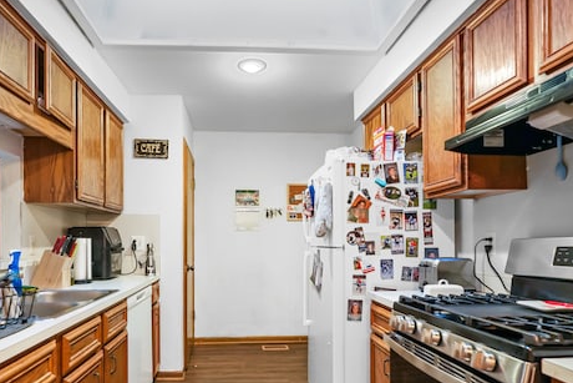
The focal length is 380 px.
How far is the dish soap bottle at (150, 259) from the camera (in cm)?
309.4
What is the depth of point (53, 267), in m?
2.29
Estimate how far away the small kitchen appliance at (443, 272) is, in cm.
199.8
